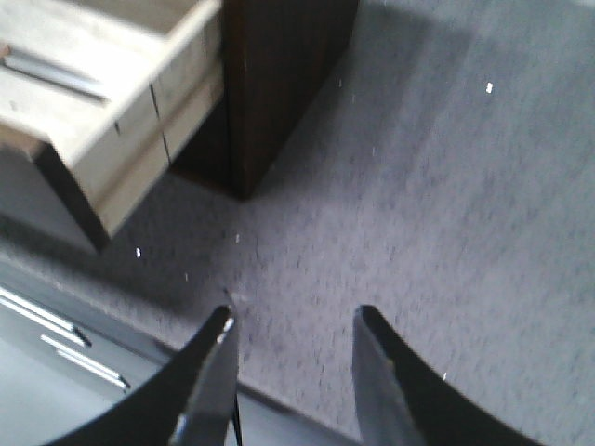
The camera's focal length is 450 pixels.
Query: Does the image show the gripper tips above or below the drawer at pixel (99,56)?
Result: below
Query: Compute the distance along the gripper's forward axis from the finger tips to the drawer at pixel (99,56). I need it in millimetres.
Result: 196 millimetres
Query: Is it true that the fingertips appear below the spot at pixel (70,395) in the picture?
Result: no
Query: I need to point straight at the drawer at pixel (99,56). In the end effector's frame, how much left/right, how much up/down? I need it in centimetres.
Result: left: 11.9 centimetres and up: 6.2 centimetres
